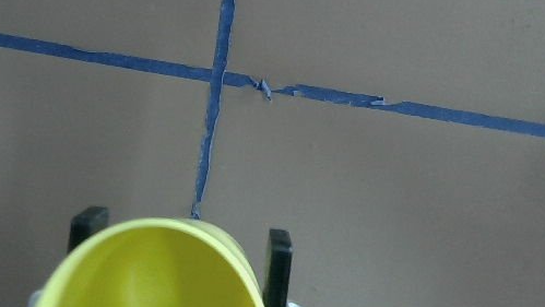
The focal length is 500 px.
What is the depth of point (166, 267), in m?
0.202
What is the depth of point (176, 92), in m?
0.379
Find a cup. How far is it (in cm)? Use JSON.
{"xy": [151, 306], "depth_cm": 20.3}
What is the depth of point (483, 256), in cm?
40.8
